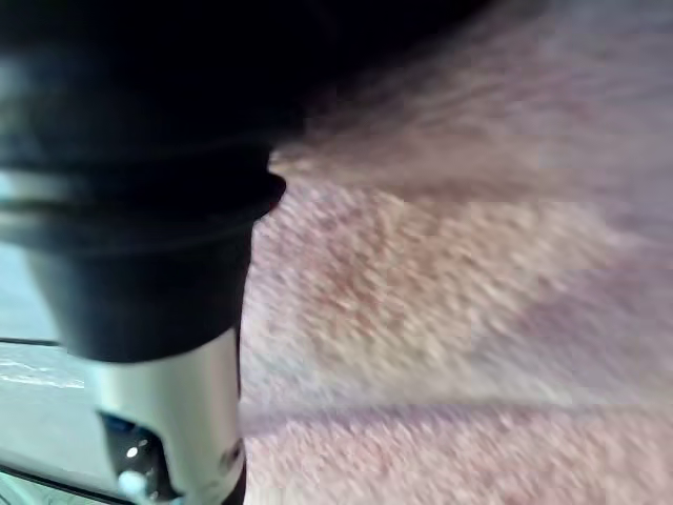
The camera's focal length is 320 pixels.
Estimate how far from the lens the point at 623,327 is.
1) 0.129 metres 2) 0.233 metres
1) 0.129 metres
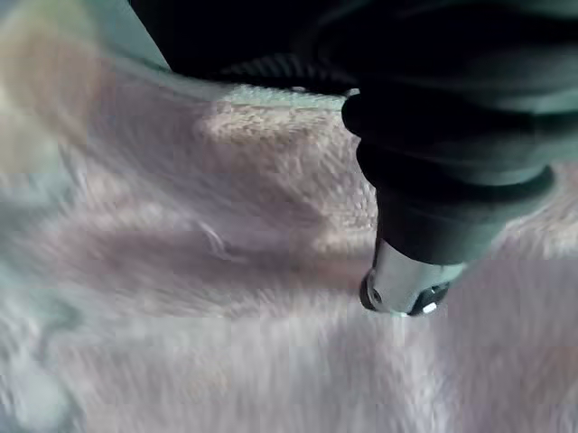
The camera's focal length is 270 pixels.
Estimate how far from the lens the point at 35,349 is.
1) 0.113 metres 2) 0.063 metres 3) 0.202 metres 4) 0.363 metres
1) 0.113 metres
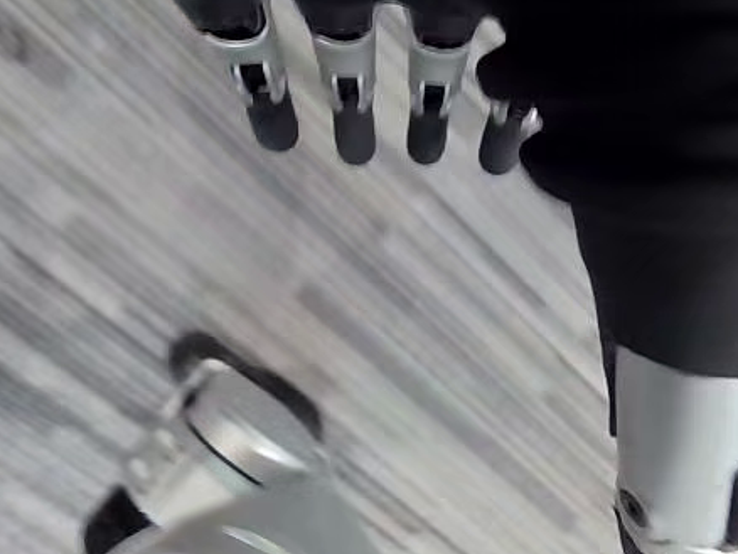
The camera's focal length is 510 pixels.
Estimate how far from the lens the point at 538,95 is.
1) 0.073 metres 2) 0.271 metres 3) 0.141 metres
1) 0.073 metres
